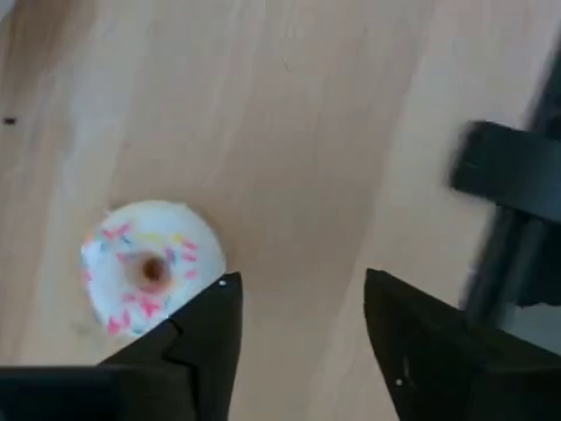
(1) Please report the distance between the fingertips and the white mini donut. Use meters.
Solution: about 0.065 m
